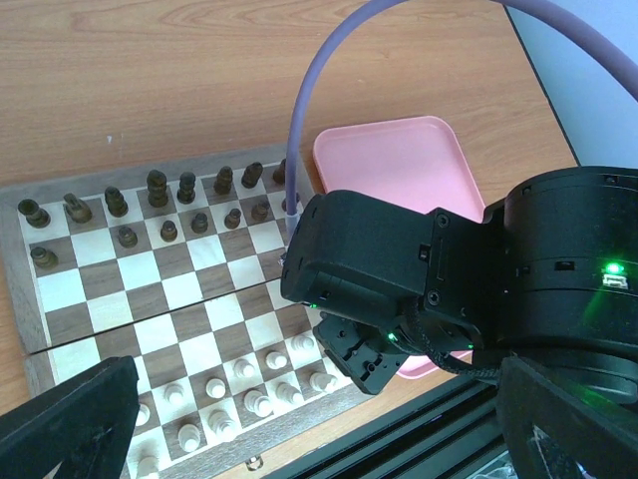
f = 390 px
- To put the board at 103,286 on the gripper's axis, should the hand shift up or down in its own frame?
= down
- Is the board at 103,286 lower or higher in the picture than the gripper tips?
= higher
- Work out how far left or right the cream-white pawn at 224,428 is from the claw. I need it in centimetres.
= left by 7.9
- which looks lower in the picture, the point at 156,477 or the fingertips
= the point at 156,477
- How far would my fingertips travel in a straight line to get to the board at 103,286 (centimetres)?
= 30.0
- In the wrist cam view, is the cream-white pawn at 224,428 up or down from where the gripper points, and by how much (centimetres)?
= down by 21.1
